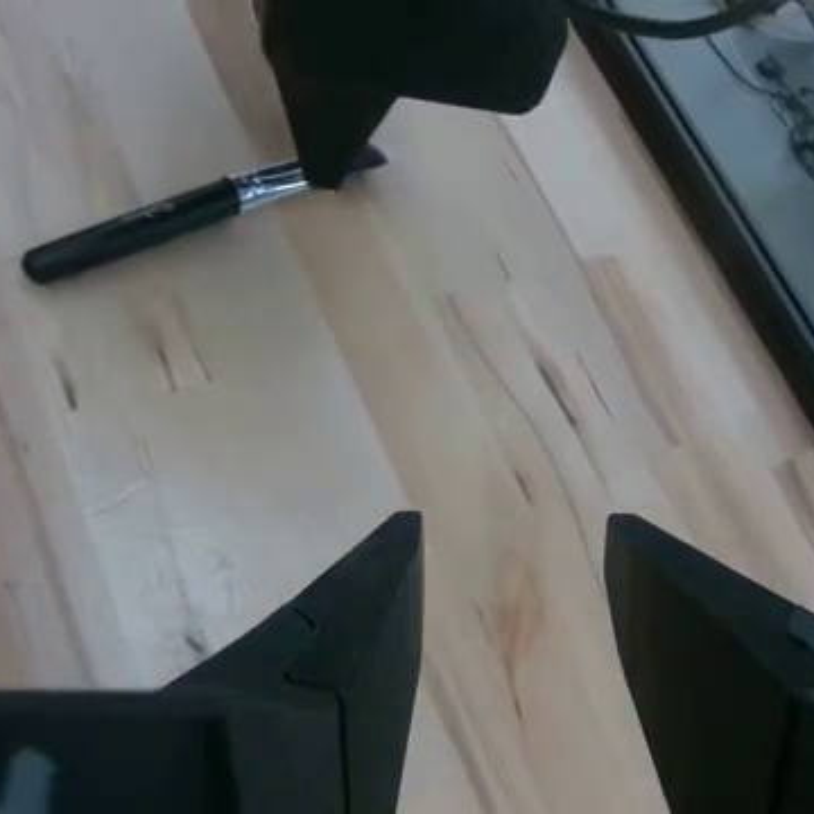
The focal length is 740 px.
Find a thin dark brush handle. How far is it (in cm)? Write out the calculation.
Location: (154, 224)
Edges: (24, 273), (238, 193)
Size in the image = √((238 - 24)² + (273 - 193)²) = 228 px
Real size ≈ 6.9 cm
Depth = focal length × real size / size in the image = 740 × 6.9 / 228 = 22.4 cm
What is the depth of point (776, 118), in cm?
258.5
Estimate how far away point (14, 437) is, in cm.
18.2
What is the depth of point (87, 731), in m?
0.036
